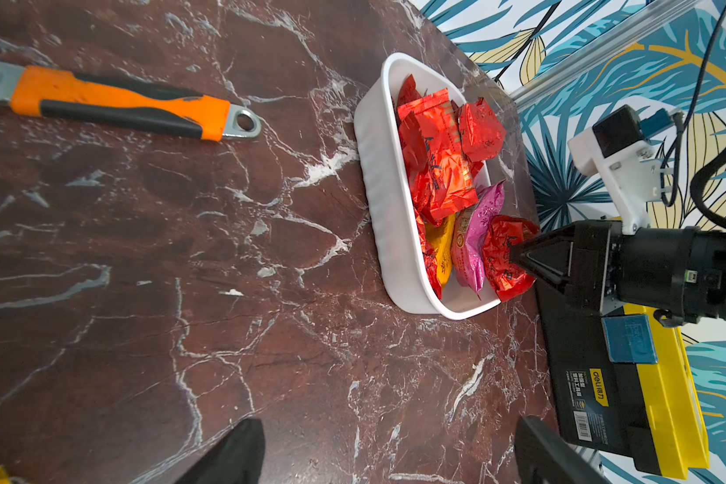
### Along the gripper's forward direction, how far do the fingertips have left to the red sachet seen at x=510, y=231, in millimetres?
221 mm.

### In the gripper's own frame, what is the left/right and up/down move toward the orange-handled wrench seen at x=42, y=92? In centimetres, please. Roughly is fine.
17 cm to the left; 9 cm up.

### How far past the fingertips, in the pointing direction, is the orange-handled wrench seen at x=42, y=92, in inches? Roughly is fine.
4 in.

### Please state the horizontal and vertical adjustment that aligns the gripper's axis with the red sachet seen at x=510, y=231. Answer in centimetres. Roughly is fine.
13 cm to the right; 2 cm down.

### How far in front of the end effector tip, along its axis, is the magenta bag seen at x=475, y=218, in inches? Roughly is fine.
9 in.

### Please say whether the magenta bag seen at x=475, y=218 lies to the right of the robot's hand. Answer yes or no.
Yes.

